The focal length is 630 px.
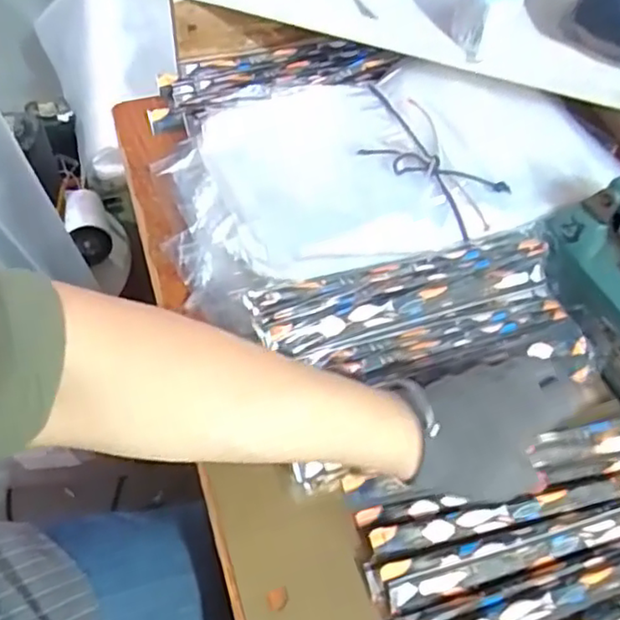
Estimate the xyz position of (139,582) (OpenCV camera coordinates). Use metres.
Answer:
(-0.124, 0.198, 0.461)

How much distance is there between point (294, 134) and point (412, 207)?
118 mm

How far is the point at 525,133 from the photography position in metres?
0.561

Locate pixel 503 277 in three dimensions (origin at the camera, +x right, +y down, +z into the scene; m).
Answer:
(0.150, -0.025, 0.493)

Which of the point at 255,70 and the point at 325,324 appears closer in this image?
the point at 325,324

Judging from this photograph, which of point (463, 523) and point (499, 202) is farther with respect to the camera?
point (499, 202)

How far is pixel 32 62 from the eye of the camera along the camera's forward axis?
141.6 cm

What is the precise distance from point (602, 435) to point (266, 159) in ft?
1.109

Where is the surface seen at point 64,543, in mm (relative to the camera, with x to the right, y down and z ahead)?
(-182, 173, 467)

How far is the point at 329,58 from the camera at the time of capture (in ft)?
2.072

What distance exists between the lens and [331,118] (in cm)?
53.9

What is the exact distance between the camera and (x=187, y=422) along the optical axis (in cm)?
30.8

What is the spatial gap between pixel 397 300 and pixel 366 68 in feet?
0.828

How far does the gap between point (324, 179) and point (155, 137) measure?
0.189 metres

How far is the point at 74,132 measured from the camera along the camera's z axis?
3.421 feet

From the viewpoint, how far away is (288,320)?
445 millimetres

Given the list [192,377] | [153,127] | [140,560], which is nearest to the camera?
[192,377]

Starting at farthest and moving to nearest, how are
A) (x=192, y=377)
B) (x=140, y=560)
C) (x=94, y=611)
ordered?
(x=140, y=560), (x=94, y=611), (x=192, y=377)

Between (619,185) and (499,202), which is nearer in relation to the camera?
(619,185)

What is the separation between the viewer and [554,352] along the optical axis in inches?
18.84

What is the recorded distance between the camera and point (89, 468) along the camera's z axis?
3.012 ft

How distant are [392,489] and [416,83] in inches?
14.13

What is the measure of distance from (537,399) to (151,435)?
240mm
